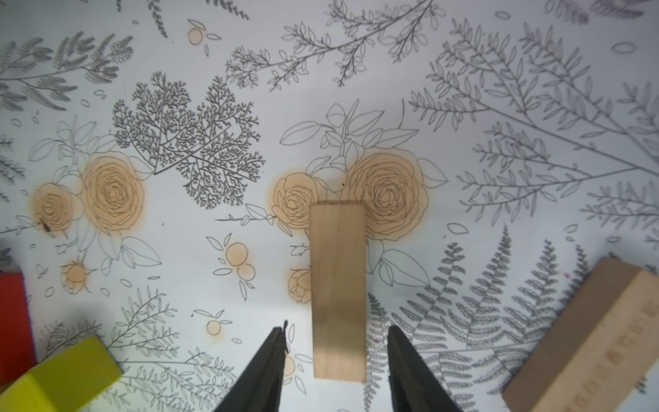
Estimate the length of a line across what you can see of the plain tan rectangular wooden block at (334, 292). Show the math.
Real span ≈ 2.4 cm
Edge pixels: (311, 292), (365, 292)
Span in the image = 365 - 311 = 54 px
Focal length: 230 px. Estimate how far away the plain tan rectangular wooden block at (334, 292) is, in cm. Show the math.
Distance from the camera = focal length × real span / span in the image = 230 × 2.4 / 54 = 10.2 cm
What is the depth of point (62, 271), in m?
0.139
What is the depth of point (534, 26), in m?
0.095
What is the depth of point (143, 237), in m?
0.129
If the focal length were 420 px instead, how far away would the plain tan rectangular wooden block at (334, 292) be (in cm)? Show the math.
Distance from the camera = focal length × real span / span in the image = 420 × 2.4 / 54 = 18.7 cm
